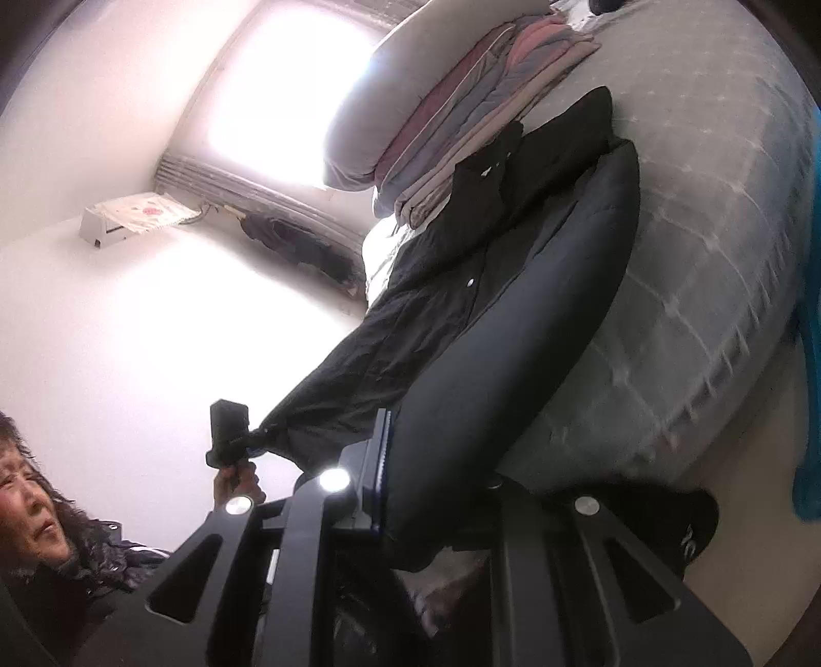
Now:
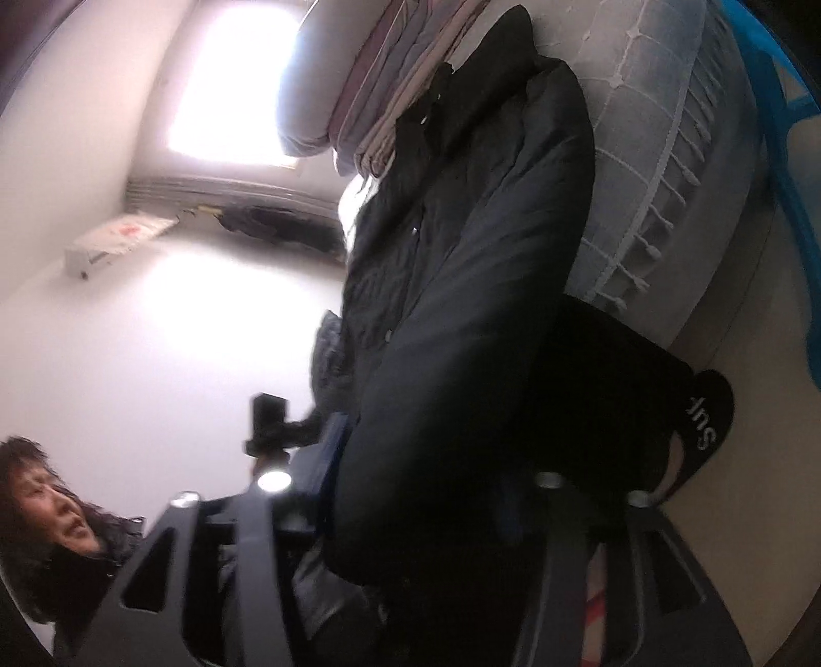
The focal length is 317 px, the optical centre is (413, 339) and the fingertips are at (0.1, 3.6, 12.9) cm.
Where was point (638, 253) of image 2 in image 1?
[681, 418]
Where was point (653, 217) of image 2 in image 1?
[703, 386]
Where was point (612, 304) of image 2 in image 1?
[645, 458]
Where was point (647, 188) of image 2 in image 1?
[708, 362]
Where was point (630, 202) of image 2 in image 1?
[690, 374]
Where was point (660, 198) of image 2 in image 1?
[715, 369]
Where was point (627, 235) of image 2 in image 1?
[678, 405]
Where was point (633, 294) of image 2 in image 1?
[665, 449]
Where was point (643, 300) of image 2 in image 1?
[670, 454]
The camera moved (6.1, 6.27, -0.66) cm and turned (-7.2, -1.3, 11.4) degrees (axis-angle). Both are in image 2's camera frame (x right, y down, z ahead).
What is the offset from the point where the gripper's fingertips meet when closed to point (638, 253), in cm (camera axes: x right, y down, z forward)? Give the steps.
Same point in image 1: (681, 418)
Lens distortion: too large to triangulate
Depth by eye ≈ 19.2 cm
Right of the camera ≈ 17.2 cm
Down from the camera ≈ -6.6 cm
Offset = (right, down, depth) − fingertips = (17.2, -6.6, 19.2) − (0.1, 3.6, 12.9) = (17.1, -10.2, 6.3) cm
Would the fingertips close on that exact spot? no
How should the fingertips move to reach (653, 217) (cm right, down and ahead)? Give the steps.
Same point in image 1: (703, 386)
Lens distortion: too large to triangulate
Depth by eye ≈ 17.6 cm
Right of the camera ≈ 18.2 cm
Down from the camera ≈ -9.2 cm
Offset = (right, down, depth) − fingertips = (18.2, -9.2, 17.6) − (0.1, 3.6, 12.9) = (18.1, -12.8, 4.7) cm
Would the fingertips close on that exact spot? no
